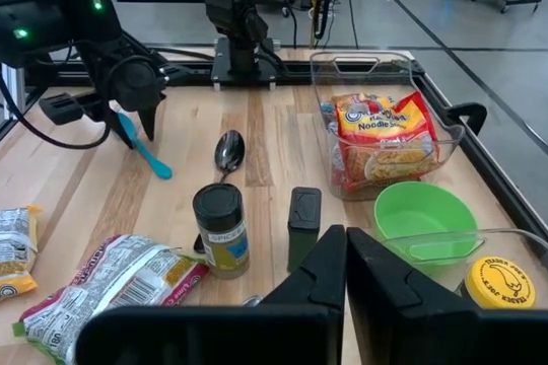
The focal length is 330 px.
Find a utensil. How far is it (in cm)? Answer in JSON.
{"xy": [163, 171], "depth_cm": 46.6}
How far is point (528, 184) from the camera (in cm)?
185.7
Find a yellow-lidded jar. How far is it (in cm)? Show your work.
Position in the image: (499, 287)
Opposite edges: (464, 282), (532, 282)
Size in pixels = 532 - 464 = 68 px
Physical size ~ 5.0 cm
Distance from the camera = focal length * physical size / size in pixels = 330 * 5.0 / 68 = 24.3 cm
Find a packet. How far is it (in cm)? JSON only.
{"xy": [14, 244], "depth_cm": 33.0}
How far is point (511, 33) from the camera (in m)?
3.64
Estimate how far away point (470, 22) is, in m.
3.80
